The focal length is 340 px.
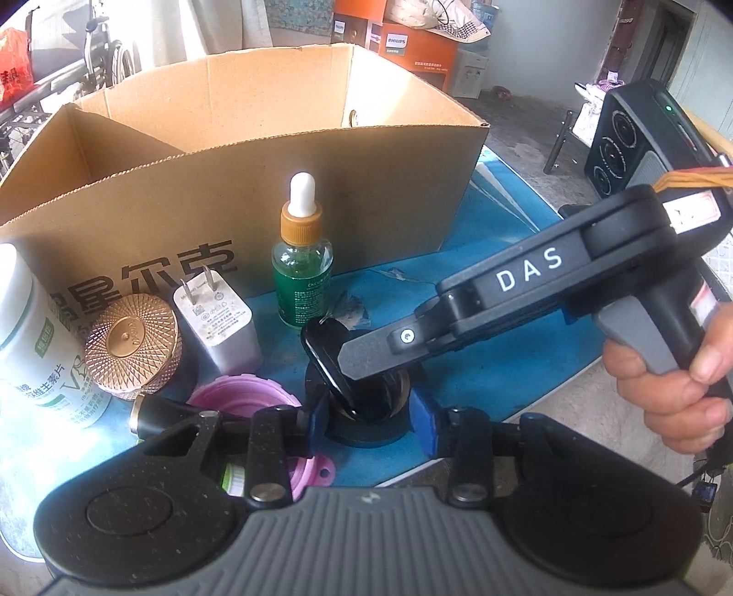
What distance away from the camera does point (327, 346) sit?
6.69 inches

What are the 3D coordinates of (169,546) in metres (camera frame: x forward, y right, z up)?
(0.039, -0.033, -0.038)

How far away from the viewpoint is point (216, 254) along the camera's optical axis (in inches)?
6.91

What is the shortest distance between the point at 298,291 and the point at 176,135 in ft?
0.84

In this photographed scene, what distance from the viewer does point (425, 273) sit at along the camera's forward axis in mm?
257

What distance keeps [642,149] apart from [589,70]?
3.98 metres

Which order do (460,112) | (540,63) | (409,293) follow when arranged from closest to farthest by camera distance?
1. (460,112)
2. (409,293)
3. (540,63)

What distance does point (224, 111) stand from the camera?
28.6 cm

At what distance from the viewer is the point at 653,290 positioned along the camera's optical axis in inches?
4.00

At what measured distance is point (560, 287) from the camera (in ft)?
0.29

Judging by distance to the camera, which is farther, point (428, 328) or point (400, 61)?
point (400, 61)

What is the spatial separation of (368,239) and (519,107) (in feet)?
9.20

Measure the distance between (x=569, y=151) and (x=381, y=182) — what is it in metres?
2.31

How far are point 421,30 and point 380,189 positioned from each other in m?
1.42

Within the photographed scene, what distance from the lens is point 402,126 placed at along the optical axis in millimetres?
157

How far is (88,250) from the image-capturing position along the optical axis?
0.13 meters

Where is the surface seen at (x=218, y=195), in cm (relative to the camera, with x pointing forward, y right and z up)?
(14.7, -7.2, 5.6)

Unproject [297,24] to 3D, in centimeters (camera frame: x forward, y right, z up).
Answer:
(138.0, -40.2, 160.5)

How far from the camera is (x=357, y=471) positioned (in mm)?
167

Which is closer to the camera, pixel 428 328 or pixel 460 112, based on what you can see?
pixel 428 328

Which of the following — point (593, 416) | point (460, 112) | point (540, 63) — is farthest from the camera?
point (540, 63)

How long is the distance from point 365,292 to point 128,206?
161 mm

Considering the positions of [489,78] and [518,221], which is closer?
[518,221]
